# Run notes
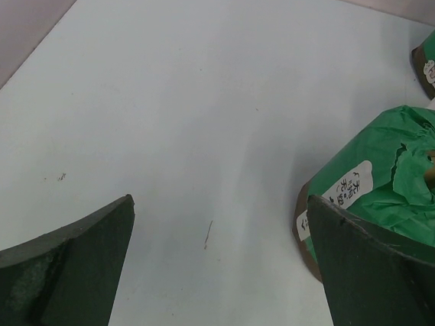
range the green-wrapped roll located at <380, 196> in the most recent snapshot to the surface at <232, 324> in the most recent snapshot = 14.6 cm
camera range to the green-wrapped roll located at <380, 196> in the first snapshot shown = 15.5 cm
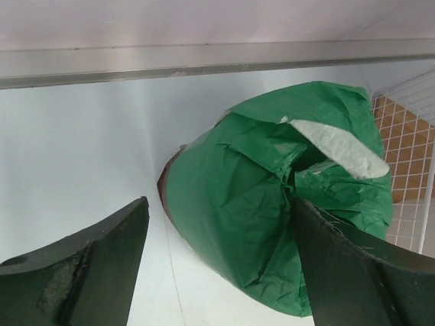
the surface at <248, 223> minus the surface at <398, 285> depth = 6.4 cm
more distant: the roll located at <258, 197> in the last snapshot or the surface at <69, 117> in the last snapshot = the surface at <69, 117> in the last snapshot
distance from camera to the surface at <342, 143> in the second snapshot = 10.4 cm
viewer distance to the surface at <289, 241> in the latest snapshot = 12.8 cm
